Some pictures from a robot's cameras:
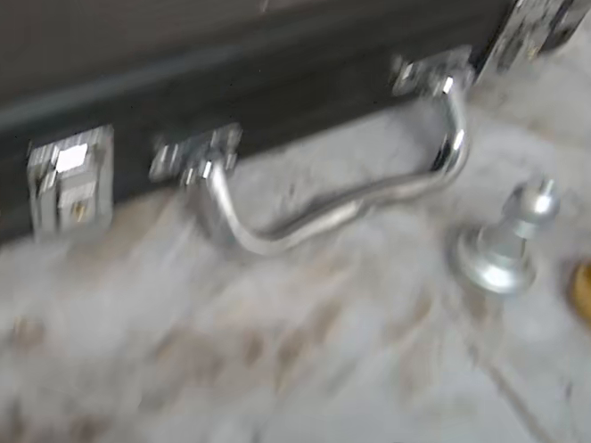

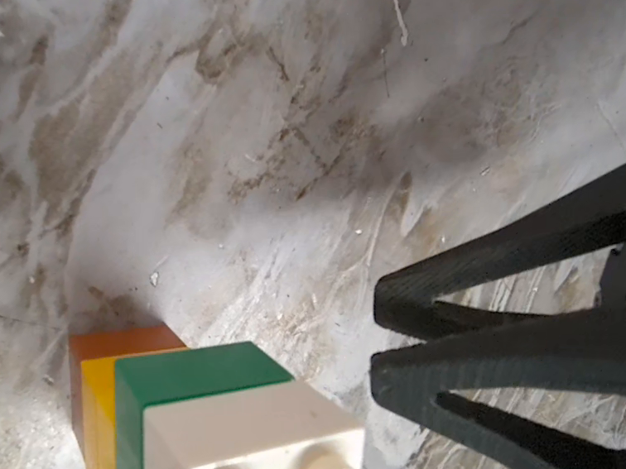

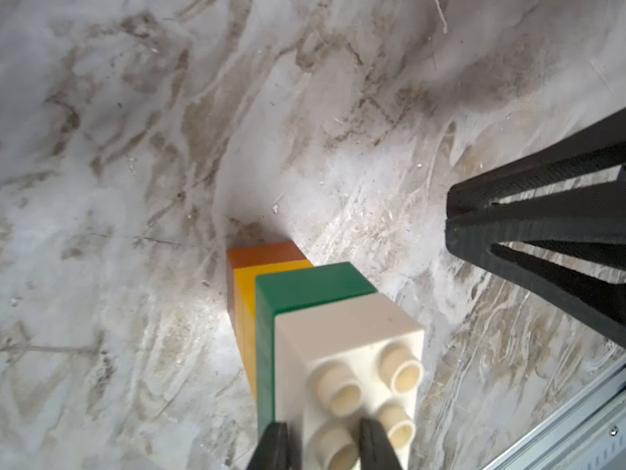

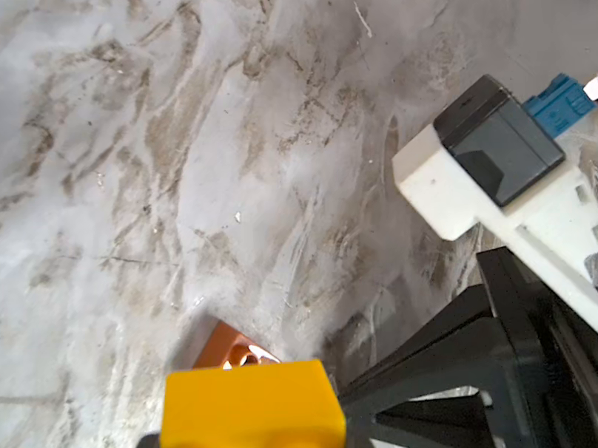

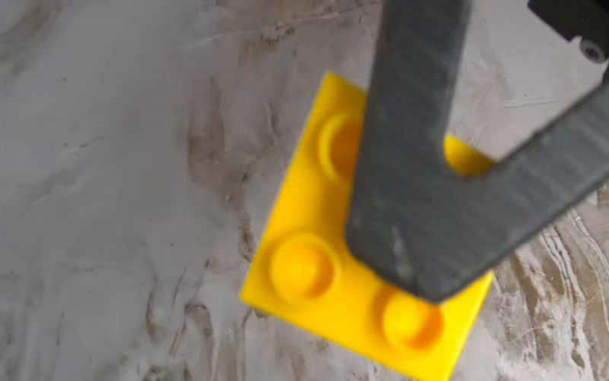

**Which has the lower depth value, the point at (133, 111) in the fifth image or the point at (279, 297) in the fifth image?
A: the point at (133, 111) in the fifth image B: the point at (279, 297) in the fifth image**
B

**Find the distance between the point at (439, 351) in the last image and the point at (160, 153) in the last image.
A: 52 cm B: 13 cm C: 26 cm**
C

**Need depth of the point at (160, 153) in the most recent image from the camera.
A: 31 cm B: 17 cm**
A

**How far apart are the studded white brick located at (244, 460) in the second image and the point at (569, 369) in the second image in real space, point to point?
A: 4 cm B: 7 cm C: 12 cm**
B

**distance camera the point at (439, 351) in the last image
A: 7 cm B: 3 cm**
A

